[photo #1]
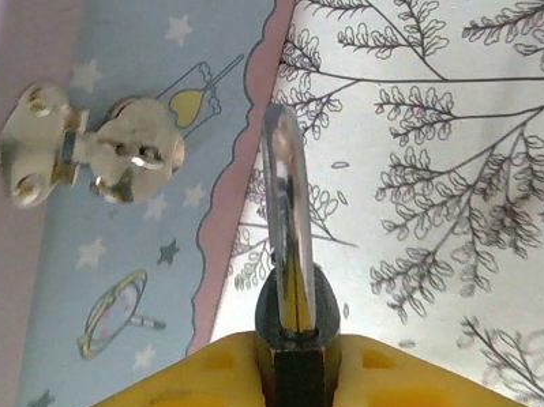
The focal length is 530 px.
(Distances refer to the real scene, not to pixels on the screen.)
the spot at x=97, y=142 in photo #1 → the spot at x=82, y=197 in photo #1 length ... 0.012 metres
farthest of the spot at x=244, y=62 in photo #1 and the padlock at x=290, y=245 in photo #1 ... the spot at x=244, y=62 in photo #1
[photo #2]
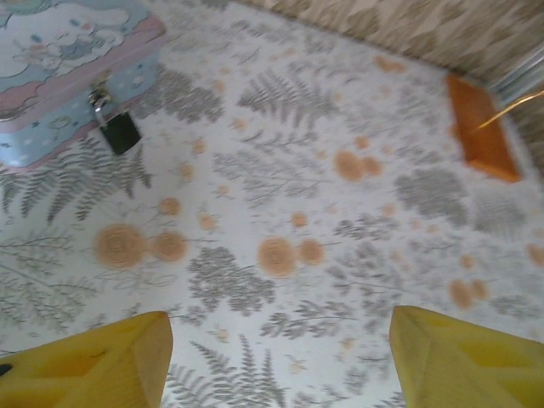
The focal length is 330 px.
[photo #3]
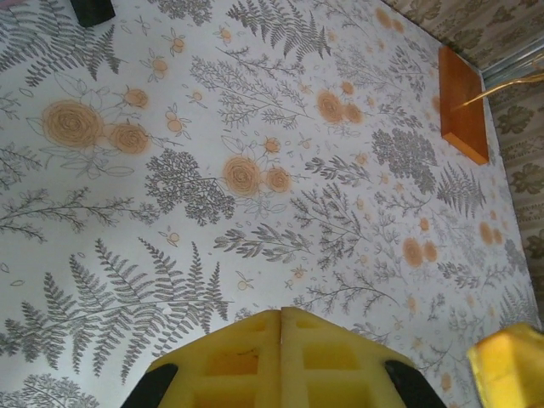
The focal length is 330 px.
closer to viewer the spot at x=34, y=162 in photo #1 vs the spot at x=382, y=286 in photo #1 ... the spot at x=34, y=162 in photo #1
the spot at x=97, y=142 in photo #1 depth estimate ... 0.104 metres
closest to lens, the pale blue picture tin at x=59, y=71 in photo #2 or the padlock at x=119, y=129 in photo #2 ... the pale blue picture tin
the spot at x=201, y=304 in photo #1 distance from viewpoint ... 0.152 metres
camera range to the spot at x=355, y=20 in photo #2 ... 0.561 metres
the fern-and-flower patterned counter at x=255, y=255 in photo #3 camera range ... 0.310 metres
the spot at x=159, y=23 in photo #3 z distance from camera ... 0.320 metres
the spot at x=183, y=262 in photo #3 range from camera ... 0.272 metres
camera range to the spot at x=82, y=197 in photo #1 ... 0.108 metres
